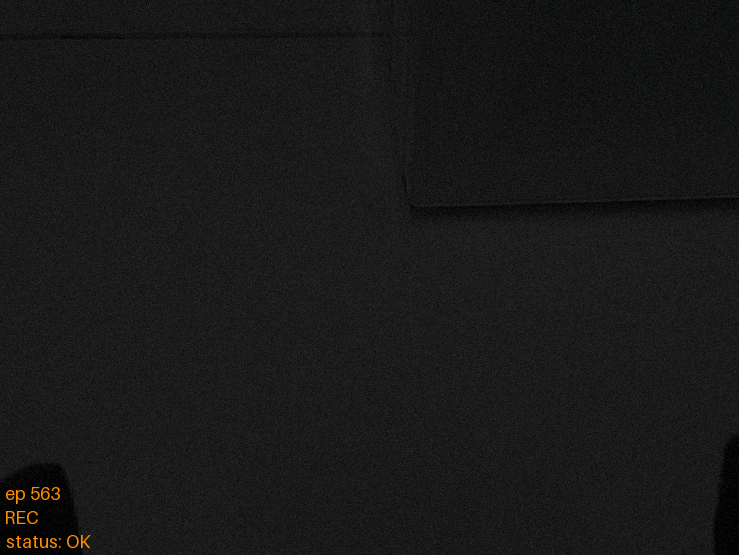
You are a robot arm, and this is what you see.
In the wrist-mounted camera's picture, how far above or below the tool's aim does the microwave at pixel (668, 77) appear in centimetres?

Up by 3.1 centimetres.

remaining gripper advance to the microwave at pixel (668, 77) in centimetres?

39.3 centimetres.

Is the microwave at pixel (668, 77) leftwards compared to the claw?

No.

